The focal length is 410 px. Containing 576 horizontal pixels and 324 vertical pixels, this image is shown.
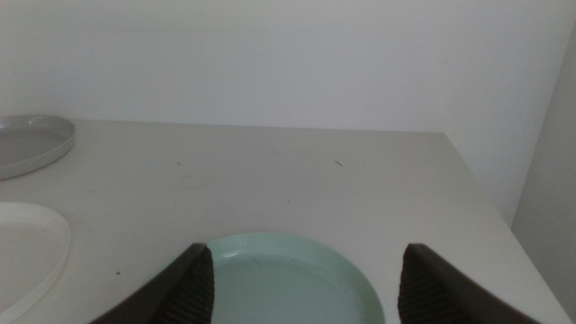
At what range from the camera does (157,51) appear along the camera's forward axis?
62.3cm

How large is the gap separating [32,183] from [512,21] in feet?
2.189

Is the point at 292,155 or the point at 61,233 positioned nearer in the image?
the point at 61,233

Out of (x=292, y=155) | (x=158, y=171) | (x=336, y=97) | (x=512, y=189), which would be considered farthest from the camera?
(x=512, y=189)

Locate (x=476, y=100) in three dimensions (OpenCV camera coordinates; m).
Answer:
(0.298, -0.098, 0.626)

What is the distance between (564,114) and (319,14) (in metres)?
0.380

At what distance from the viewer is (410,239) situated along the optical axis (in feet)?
1.318

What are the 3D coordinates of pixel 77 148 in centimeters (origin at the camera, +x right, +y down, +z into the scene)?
(-29.6, -2.3, 59.3)

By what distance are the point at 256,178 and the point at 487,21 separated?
391 mm

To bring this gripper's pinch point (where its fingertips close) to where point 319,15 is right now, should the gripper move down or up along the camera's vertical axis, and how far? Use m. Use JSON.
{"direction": "up", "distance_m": 0.244}

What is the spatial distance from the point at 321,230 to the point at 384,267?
0.076 meters

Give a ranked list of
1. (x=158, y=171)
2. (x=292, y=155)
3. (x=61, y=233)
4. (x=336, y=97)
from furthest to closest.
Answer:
(x=336, y=97), (x=292, y=155), (x=158, y=171), (x=61, y=233)

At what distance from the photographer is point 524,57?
59.2 cm

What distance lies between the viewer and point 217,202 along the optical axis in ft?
1.511

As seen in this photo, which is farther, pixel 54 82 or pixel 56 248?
pixel 54 82

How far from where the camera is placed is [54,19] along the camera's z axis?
2.000ft

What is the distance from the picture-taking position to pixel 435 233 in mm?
411

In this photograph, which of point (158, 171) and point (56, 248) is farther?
point (158, 171)

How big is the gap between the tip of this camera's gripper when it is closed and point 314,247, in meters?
0.246

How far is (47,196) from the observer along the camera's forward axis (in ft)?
1.541

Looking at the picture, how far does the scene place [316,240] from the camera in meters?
0.399

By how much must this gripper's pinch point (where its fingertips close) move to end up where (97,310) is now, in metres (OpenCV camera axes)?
(-0.149, 0.081, 0.195)

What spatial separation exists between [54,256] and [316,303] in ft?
0.792

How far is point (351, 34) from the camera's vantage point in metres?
0.591

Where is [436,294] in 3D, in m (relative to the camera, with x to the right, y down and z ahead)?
(0.036, 0.030, 0.094)

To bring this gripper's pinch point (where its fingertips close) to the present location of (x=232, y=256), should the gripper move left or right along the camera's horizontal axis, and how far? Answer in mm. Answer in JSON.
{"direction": "left", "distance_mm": 52}

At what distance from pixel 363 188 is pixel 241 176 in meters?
0.152
